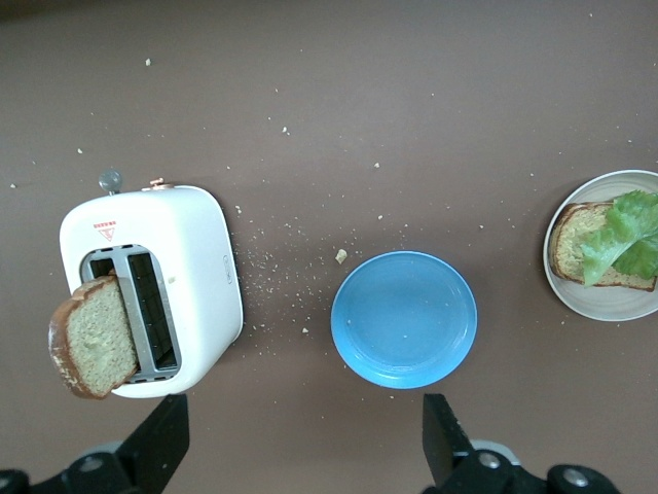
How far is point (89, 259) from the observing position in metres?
0.409

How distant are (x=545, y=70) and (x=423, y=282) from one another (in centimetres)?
30.9

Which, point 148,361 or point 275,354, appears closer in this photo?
point 148,361

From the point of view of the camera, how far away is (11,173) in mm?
559

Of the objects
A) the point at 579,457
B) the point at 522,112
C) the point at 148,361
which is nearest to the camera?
the point at 148,361

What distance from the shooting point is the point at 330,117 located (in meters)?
0.521

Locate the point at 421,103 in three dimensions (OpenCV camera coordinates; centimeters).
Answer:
(11.4, -19.1, 51.0)

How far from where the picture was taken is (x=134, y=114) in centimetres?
53.5

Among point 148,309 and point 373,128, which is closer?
point 148,309

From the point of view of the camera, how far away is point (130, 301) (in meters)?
0.416

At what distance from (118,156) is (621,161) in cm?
66.9

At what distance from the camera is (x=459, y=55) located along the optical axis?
1.631 ft

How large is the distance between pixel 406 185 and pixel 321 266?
0.160 meters

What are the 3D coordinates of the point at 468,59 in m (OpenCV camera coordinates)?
(0.171, -0.242, 0.497)

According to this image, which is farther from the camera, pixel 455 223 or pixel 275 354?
pixel 275 354

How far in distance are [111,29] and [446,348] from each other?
62.1 cm

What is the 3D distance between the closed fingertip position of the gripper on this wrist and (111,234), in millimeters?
325

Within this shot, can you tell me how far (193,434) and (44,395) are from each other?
246mm

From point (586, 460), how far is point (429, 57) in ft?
2.031

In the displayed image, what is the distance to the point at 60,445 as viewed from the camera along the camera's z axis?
2.106 feet

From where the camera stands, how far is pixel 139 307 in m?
0.417

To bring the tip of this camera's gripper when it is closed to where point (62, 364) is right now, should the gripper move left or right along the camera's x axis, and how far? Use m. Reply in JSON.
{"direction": "left", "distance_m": 0.229}

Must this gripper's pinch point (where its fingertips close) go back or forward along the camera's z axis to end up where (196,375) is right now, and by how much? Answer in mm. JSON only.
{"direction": "forward", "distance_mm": 265}

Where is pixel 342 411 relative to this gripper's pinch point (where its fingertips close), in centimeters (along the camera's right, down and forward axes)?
(2.6, 17.8, 43.4)

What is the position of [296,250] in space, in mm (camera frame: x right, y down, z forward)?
(-50, -2, 557)

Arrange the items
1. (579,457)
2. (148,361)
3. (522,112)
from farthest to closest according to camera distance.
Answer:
(579,457), (522,112), (148,361)

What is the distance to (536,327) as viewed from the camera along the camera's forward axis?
1.825 feet
